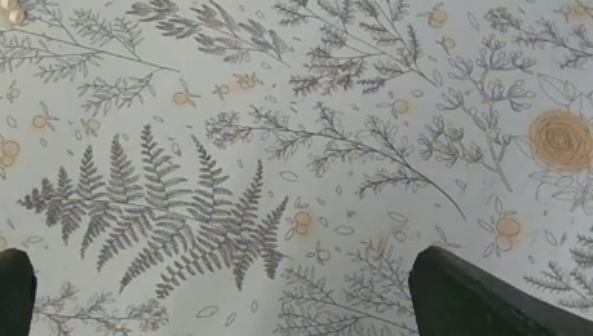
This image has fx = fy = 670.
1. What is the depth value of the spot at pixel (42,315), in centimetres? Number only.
35.9
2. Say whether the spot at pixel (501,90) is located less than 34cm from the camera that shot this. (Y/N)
N
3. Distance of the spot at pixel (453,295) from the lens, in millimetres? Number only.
127
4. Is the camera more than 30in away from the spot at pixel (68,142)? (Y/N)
N
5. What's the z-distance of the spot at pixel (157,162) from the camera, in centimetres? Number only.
39.4
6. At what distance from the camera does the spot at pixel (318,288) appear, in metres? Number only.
0.375
